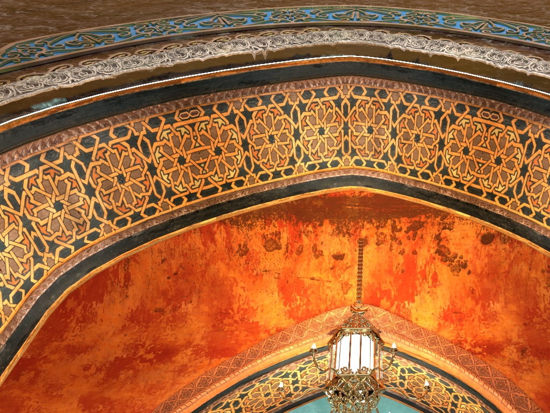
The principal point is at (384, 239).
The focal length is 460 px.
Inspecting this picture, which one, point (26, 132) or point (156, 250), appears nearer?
point (26, 132)

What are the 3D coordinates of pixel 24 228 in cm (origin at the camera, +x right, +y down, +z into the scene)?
(-206, -6, 262)

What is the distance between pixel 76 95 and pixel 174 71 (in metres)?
0.58

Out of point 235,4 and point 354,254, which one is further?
point 354,254

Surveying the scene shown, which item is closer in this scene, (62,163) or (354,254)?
(62,163)

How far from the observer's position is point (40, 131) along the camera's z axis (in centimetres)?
252

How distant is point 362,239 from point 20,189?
10.7 feet

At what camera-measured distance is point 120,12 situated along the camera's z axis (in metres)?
3.89

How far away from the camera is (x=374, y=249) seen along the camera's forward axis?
549 cm

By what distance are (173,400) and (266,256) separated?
1.79 meters

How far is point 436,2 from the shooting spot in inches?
173

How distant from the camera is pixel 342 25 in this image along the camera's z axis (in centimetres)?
378

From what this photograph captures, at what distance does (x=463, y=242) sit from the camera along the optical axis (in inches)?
216

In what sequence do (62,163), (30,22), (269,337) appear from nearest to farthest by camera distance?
1. (62,163)
2. (30,22)
3. (269,337)

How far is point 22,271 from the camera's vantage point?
2.64 metres

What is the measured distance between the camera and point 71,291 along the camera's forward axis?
9.91 ft

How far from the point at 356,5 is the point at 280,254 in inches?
111

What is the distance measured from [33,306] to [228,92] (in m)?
1.76

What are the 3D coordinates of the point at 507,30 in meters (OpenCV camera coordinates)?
(0.96, -1.68, 3.69)

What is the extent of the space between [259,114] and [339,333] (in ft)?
6.34

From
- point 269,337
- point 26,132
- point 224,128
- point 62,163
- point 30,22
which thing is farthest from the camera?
point 269,337

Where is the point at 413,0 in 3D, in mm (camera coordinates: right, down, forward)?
(237, -2318, 4442)

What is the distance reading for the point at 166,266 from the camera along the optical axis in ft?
17.8
